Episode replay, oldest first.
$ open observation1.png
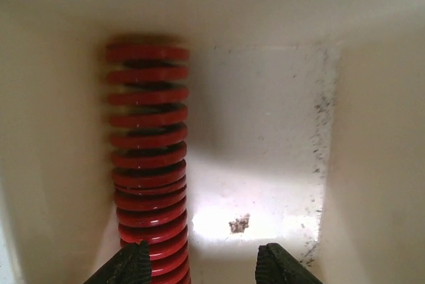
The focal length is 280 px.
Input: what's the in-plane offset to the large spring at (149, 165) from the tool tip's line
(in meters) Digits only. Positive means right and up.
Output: -0.022, 0.025
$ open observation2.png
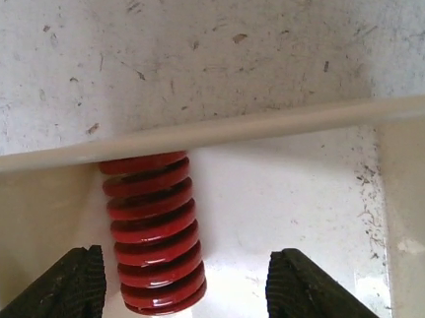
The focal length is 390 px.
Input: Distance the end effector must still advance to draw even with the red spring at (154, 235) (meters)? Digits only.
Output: 0.023
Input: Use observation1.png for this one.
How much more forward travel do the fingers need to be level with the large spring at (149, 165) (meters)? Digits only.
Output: 0.021
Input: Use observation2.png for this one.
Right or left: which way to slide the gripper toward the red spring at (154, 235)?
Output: left
